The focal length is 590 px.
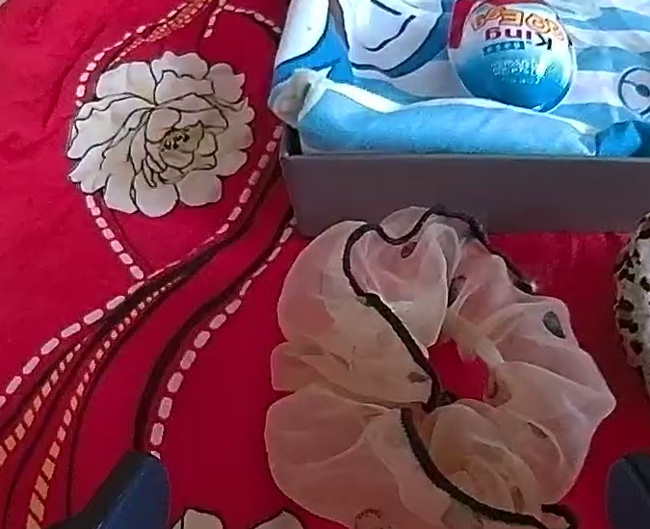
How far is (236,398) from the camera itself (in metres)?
0.176

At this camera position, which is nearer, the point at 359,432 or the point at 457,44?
the point at 359,432

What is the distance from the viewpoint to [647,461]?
96mm

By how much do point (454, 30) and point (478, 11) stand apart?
17 mm

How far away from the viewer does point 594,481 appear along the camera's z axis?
14.5cm

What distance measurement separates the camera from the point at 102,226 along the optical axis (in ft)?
0.722

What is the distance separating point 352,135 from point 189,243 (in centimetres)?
8.0

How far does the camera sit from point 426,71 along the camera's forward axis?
25.7 centimetres

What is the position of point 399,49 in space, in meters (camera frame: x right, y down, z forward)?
(0.033, -0.103, 0.269)

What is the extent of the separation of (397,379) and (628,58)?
221mm

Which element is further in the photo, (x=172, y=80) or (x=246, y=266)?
(x=172, y=80)

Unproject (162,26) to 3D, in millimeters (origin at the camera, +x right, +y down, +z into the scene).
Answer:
(-93, -132, 304)

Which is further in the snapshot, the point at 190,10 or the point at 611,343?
the point at 190,10

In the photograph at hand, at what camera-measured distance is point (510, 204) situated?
19.2 centimetres

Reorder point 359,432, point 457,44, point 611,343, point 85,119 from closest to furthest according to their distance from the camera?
point 359,432 < point 611,343 < point 457,44 < point 85,119

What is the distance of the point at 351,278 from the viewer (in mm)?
144

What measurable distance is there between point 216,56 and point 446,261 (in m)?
0.182

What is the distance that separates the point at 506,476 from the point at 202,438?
91 mm

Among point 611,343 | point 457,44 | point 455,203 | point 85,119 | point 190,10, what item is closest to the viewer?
point 611,343

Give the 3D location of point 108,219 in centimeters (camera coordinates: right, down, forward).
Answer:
(-8.6, -1.8, 22.3)

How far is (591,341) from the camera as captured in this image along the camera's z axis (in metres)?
0.173

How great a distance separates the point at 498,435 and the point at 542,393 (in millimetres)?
15

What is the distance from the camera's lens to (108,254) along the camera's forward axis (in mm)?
208
